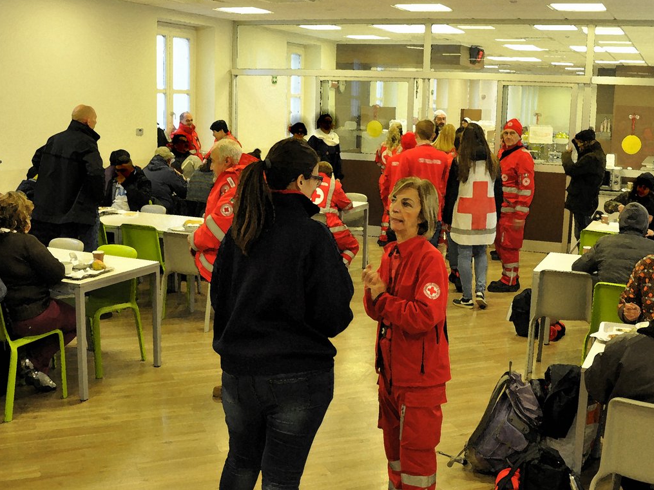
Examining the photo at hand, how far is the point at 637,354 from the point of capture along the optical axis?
3.00 meters

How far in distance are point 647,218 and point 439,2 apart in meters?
5.38

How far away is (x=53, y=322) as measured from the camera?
4814mm

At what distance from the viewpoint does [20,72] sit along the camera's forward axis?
9.38m

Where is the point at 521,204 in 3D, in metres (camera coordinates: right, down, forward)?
(2.01, -0.42, 8.09)

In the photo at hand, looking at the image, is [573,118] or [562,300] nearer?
[562,300]

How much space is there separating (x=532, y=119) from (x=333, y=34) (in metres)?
3.61

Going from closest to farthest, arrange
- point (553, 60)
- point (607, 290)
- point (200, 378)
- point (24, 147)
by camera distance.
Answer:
point (607, 290)
point (200, 378)
point (24, 147)
point (553, 60)

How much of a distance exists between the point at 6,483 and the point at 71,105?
7.08 metres

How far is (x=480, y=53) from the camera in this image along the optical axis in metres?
12.7

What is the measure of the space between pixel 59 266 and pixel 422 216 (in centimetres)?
254

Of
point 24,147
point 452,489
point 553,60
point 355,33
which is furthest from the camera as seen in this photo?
point 553,60

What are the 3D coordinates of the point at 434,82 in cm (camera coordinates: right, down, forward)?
(158, -239, 1163)

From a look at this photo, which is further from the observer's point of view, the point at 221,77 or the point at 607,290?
the point at 221,77

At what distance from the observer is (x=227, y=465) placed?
3.01m

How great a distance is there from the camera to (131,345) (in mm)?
6081

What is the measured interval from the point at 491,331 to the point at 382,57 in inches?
259

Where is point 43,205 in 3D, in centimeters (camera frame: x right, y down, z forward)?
(-218, -31, 630)

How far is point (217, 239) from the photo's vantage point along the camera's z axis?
4.14 meters

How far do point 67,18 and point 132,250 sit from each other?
5274 millimetres

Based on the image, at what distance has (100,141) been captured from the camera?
1069 cm

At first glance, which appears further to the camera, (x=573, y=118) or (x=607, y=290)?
(x=573, y=118)

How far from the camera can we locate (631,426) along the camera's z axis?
291cm
